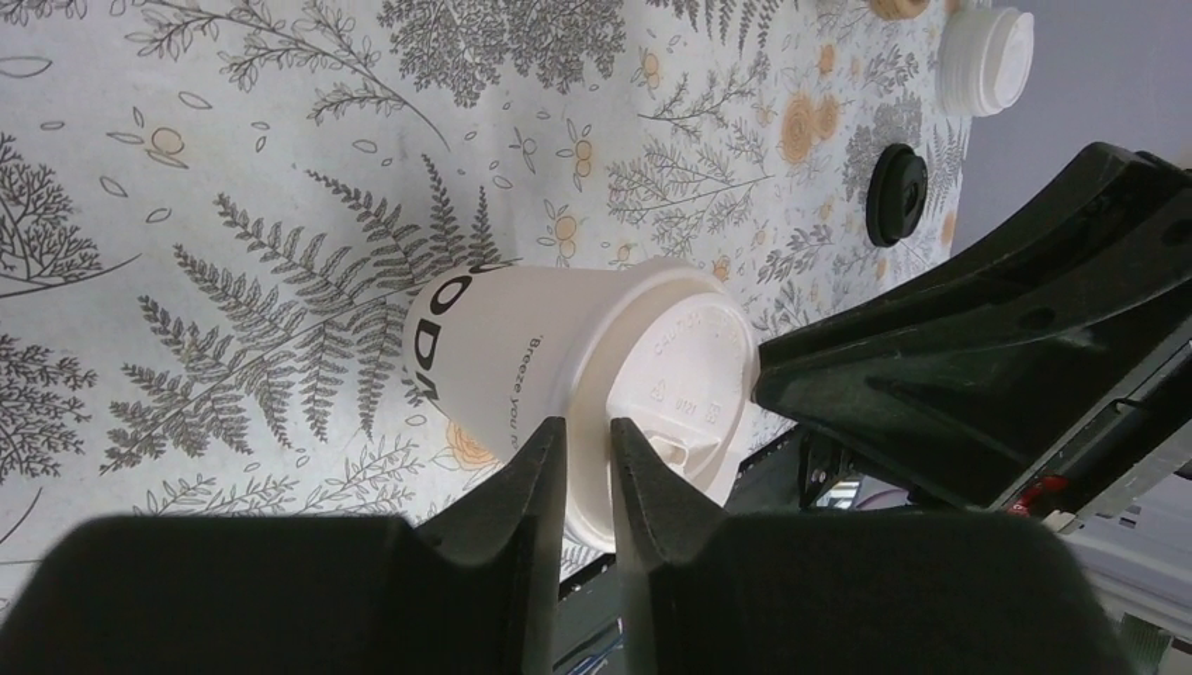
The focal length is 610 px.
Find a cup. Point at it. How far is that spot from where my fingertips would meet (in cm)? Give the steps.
Where the fingertips would meet: pixel (590, 420), depth ≈ 14.9 cm
Cup: pixel (585, 345), depth ≈ 15.7 cm
Ahead = object depth - fingertip depth = 15.7 - 14.9 = 0.8 cm
Right of the fingertips ≈ -0.1 cm
Down from the fingertips ≈ -1.8 cm
Distance = sqrt(ahead^2 + right^2 + down^2) = sqrt(0.8^2 + (-0.1)^2 + (-1.8)^2) = 2.0 cm
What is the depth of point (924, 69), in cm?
53.1
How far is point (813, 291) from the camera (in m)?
0.48
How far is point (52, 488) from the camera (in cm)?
17.3
